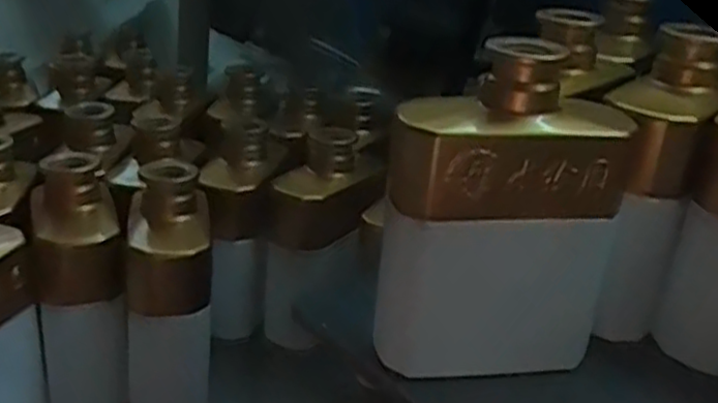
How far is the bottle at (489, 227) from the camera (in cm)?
36.6
